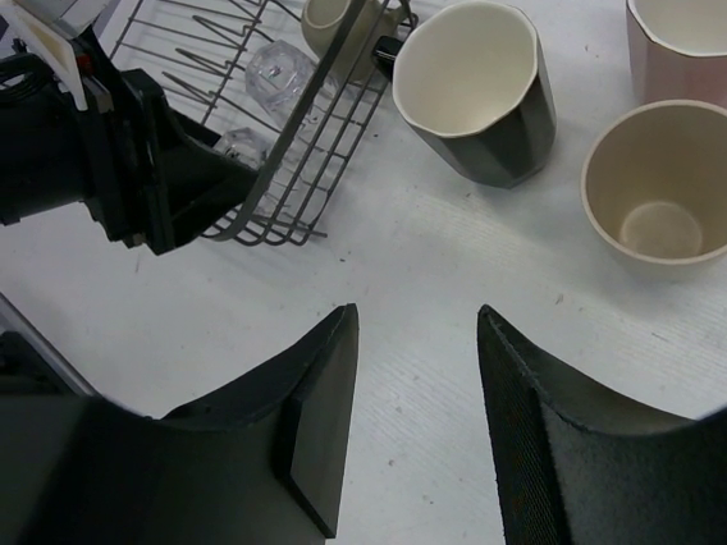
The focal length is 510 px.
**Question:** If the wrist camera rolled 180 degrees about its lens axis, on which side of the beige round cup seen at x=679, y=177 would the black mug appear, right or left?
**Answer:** Right

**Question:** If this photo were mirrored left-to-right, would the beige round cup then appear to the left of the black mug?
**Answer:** Yes

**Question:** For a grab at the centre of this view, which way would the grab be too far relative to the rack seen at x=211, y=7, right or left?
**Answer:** Right

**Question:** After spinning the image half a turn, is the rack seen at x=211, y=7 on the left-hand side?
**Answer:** No

